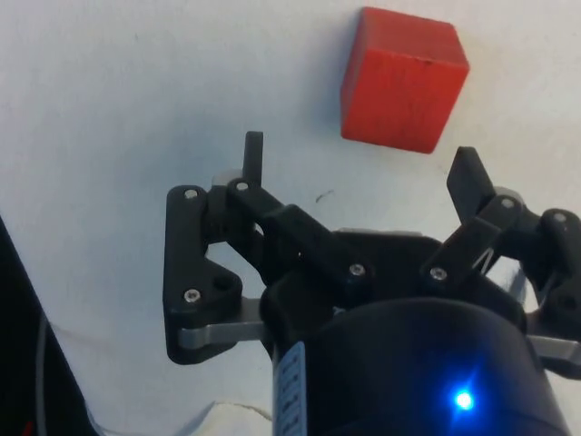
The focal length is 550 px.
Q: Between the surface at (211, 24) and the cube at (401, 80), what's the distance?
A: 4.3 in
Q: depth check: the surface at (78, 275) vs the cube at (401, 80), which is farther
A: the surface at (78, 275)
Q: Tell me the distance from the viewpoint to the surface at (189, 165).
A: 14.2 in
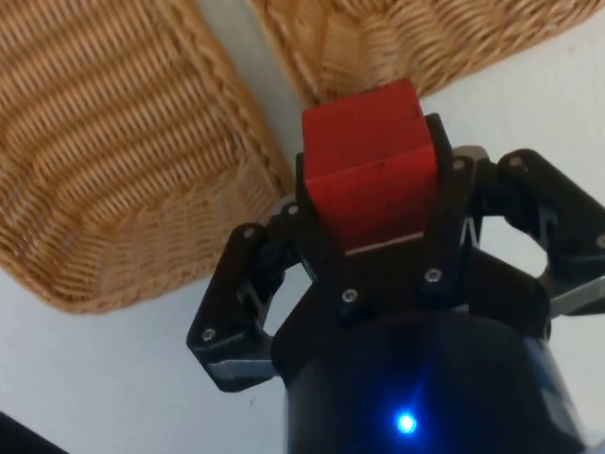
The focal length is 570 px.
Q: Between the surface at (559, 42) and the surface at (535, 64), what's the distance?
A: 0.7 in
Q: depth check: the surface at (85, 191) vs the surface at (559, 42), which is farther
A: the surface at (85, 191)
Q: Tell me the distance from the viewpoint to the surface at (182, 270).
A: 15.0 in
